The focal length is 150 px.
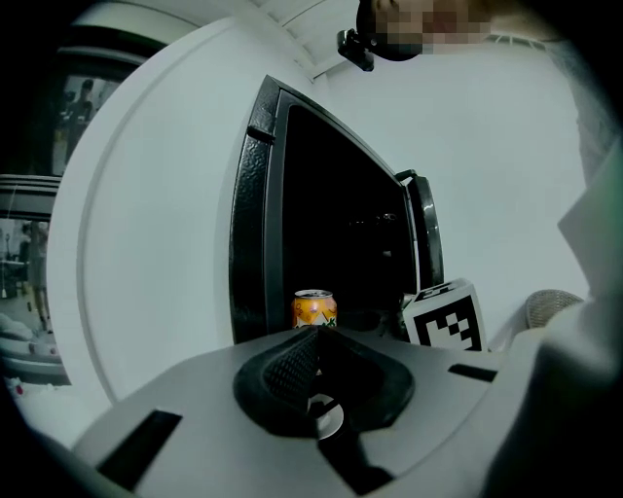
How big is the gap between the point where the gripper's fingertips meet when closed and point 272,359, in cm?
5.8

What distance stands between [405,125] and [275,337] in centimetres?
110.5

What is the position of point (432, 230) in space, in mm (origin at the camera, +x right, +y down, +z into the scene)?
(272, -48, 281)

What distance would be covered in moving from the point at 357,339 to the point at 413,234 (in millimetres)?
336

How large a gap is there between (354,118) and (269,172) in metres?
1.139

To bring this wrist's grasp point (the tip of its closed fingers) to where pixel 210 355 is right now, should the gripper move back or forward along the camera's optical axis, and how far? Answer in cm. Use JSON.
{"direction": "back", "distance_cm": 5.2}

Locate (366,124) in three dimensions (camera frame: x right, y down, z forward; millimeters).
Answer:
(340, -811, 740)

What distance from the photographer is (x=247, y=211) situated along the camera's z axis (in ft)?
0.281

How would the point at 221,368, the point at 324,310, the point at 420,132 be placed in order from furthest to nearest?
1. the point at 420,132
2. the point at 324,310
3. the point at 221,368

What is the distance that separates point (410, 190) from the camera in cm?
31.6

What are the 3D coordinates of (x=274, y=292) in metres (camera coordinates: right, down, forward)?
(-0.026, 0.027, 0.092)

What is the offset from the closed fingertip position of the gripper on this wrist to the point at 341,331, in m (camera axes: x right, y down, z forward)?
(0.012, 0.004, -0.013)

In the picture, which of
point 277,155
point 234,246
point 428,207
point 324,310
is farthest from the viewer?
point 428,207

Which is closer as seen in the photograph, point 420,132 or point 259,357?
point 259,357

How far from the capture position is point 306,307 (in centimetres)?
16.8

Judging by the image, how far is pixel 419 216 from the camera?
0.991 feet

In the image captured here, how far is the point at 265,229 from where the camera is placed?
0.302 ft

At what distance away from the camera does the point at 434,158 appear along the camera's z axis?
549mm

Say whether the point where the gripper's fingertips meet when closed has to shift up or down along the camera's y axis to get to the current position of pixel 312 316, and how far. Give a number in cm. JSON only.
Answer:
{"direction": "down", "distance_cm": 2.4}

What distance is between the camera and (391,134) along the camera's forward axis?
66.2cm

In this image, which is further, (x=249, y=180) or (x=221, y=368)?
(x=249, y=180)

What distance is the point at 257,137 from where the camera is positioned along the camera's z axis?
91 millimetres

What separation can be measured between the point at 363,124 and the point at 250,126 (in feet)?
3.439

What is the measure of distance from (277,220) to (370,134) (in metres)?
1.005

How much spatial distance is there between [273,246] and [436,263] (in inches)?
13.92

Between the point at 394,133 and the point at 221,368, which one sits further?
the point at 394,133

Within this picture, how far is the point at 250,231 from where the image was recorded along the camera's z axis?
8.7 centimetres
